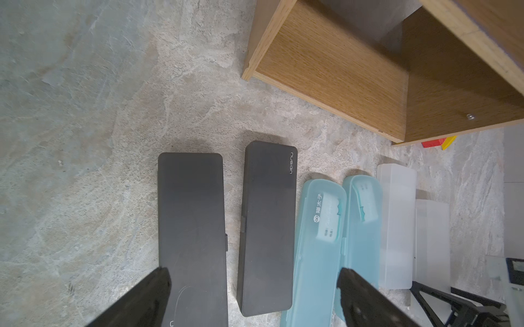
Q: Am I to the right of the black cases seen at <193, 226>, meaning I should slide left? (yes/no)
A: yes
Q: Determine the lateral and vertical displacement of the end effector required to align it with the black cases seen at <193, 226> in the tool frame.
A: left by 66 mm, down by 50 mm
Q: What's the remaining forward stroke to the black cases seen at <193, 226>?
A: 87 mm
